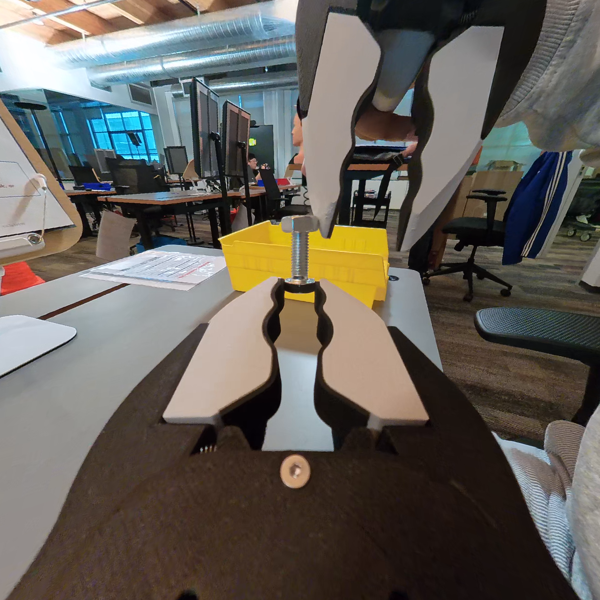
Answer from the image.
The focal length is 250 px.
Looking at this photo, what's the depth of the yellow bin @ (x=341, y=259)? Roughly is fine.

Roughly 38 centimeters.

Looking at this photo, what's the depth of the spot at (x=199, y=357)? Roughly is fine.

Roughly 8 centimeters.

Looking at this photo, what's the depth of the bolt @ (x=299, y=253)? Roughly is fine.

Roughly 13 centimeters.

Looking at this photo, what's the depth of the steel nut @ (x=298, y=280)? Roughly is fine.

Roughly 13 centimeters.

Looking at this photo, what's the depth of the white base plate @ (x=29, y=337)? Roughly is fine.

Roughly 35 centimeters.

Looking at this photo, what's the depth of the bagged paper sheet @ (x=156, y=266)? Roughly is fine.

Roughly 63 centimeters.

